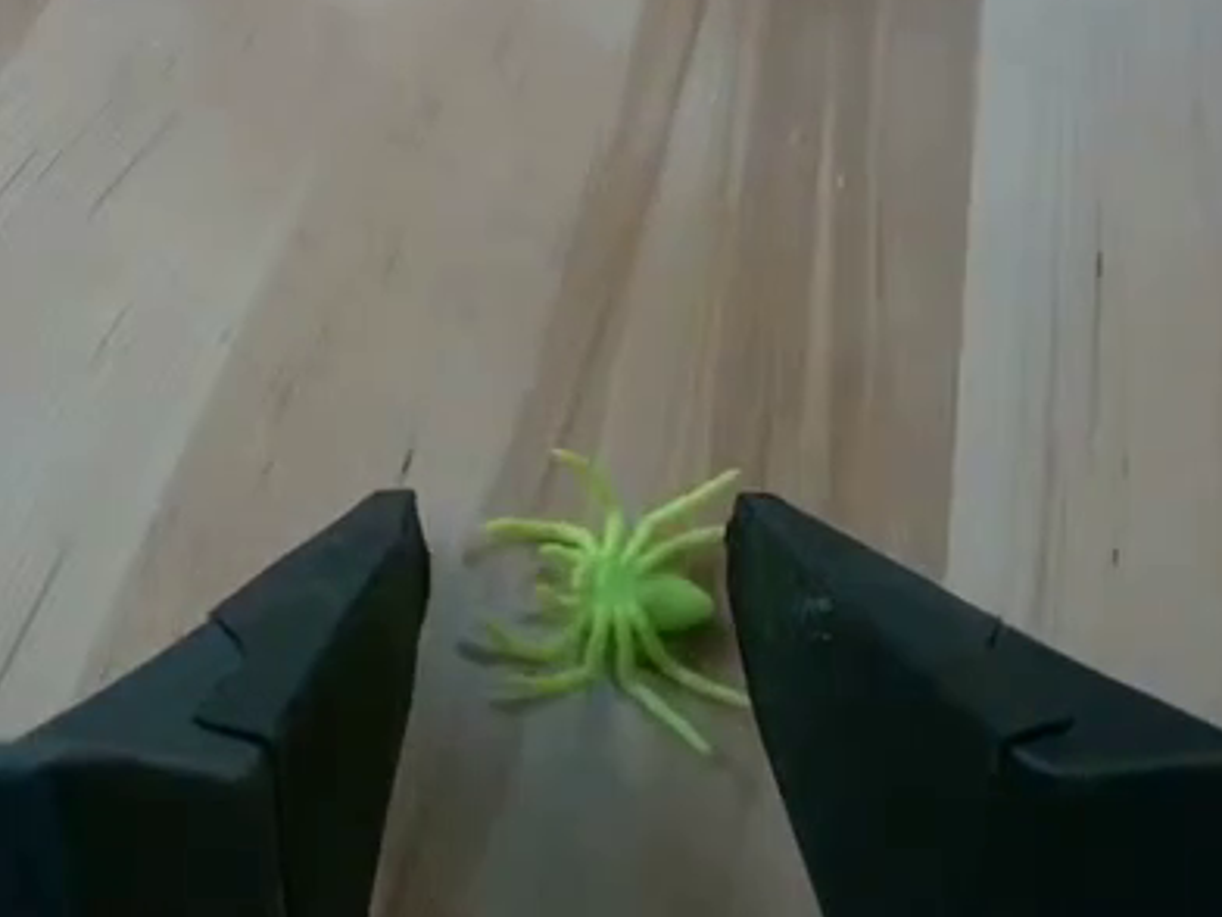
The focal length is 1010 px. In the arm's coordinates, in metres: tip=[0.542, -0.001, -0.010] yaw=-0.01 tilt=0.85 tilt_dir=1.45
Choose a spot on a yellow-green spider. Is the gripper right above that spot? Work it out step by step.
Yellow-green spider: at (606, 612)
Spot straight below the gripper: (577, 559)
Offset right in the picture ≈ 0.003 m
Offset up in the picture ≈ -0.006 m
Picture right, in the arm's axes = (cos(yaw), sin(yaw)) = (cos(-0.01), sin(-0.01)) = (1.000, -0.010)
Picture up, in the arm's axes = (-sin(yaw), cos(yaw)) = (0.010, 1.000)
Move = offset right * picture right + offset up * picture up = 0.003 * (1.000, -0.010) + (-0.006) * (0.010, 1.000) = (0.003, -0.006) m
Target = tip + move = (0.542, -0.001) + (0.003, -0.006) = (0.545, -0.007) m
Distance to move = sqrt(0.003^2 + (-0.006)^2) = 0.007 m
Lined up (within 0.02 m)? 0.007 < 0.02, so yes
